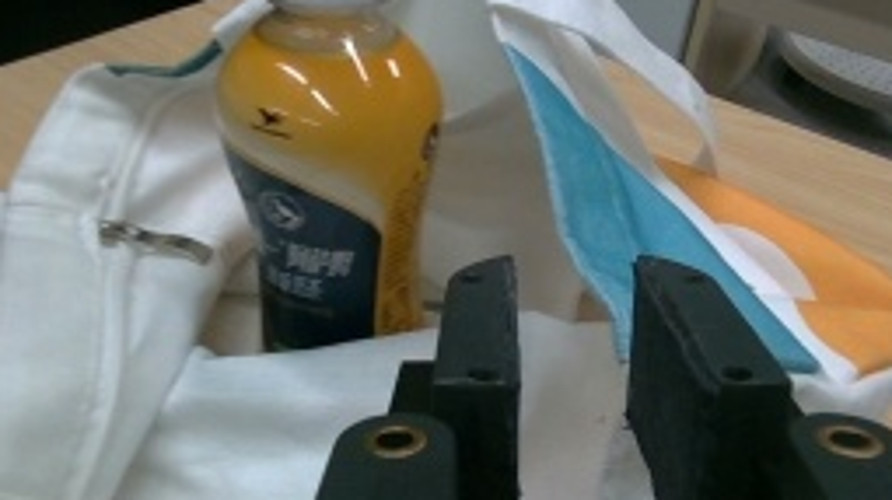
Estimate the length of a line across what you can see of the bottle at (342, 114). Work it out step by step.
True span ≈ 5.6 cm
Edges: (227, 138), (439, 95)
Apparent span = √((439 − 227)² + (138 − 95)²) = 216 px
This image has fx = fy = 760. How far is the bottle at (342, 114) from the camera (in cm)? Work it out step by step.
Distance = focal length × true span / apparent span = 760 × 5.6 / 216 = 19.7 cm
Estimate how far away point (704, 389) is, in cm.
7.5
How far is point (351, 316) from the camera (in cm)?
23.0
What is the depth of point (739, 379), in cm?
7.6
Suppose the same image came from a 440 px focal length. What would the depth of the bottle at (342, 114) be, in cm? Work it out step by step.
Distance = focal length × true span / apparent span = 440 × 5.6 / 216 = 11.4 cm
